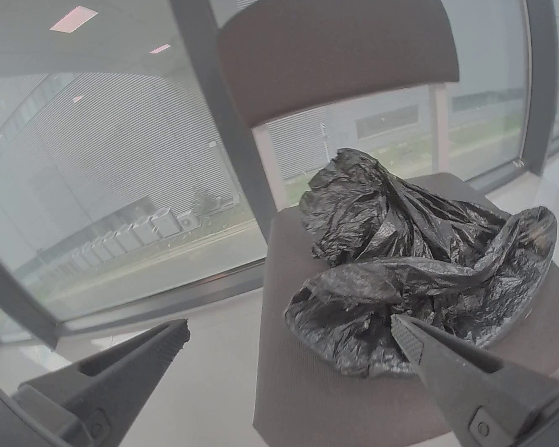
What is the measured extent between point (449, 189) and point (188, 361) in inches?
34.00

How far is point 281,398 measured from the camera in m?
0.160

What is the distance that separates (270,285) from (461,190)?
34.4 cm

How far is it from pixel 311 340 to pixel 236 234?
1.947ft

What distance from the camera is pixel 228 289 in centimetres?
77.9

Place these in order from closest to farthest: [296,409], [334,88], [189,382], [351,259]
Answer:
[296,409] < [351,259] < [334,88] < [189,382]

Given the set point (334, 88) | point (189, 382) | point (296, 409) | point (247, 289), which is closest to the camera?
point (296, 409)

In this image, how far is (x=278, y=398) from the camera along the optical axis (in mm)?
160

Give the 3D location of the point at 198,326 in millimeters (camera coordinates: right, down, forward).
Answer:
(-300, 384, 741)

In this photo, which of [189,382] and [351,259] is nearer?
[351,259]

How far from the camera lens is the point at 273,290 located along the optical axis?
26.2 centimetres

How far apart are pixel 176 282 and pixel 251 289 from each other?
30.6 cm

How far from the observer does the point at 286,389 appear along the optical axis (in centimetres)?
16.4

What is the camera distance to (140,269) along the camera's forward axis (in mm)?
744

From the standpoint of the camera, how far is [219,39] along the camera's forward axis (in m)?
0.251

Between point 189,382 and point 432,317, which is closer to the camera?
point 432,317

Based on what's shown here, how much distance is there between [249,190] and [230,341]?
51.5 centimetres

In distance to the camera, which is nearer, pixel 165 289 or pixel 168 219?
pixel 168 219

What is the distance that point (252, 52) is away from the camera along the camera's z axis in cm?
25.9

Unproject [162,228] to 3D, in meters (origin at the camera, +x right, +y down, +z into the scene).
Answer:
(-0.381, 0.019, 0.663)

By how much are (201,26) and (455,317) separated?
1.722 ft

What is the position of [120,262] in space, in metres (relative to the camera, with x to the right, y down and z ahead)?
(-0.603, 0.153, 0.711)

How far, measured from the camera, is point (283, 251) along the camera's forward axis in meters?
0.314
